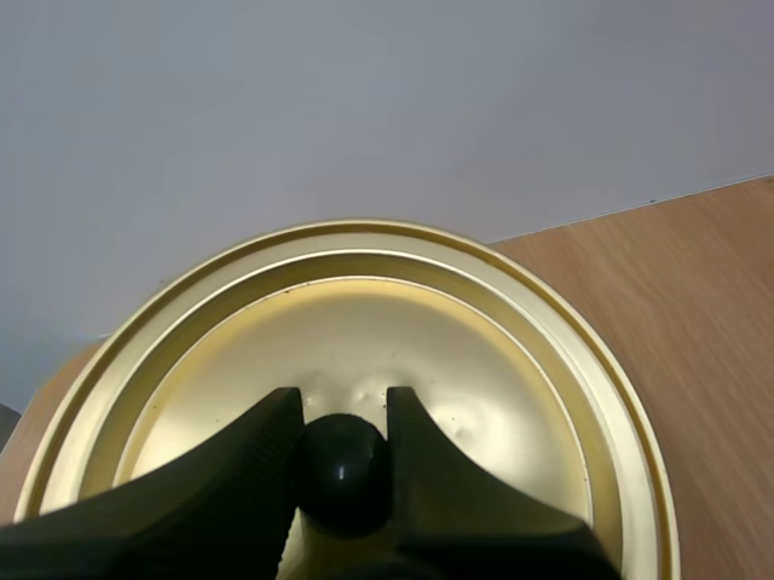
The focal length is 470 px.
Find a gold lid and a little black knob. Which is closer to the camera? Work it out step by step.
Gold lid: at (364, 328), depth ≈ 16.0 cm
Little black knob: at (345, 477), depth ≈ 10.5 cm
Depths: 10.5 < 16.0
Answer: little black knob
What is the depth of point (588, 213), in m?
0.33
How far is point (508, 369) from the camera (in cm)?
15.0
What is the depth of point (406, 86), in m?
0.26
